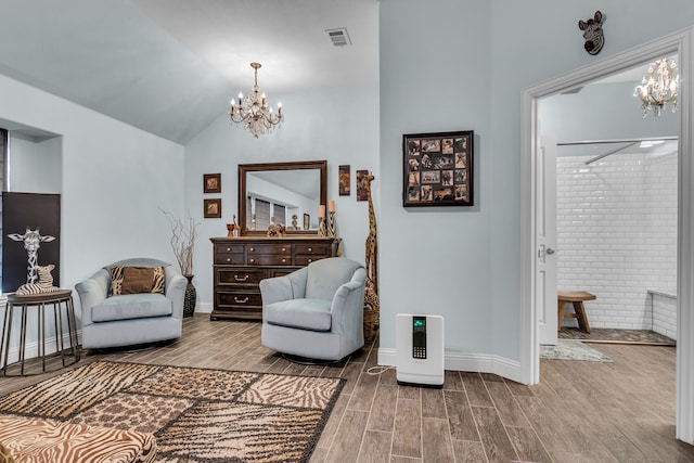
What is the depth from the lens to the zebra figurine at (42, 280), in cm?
322.9
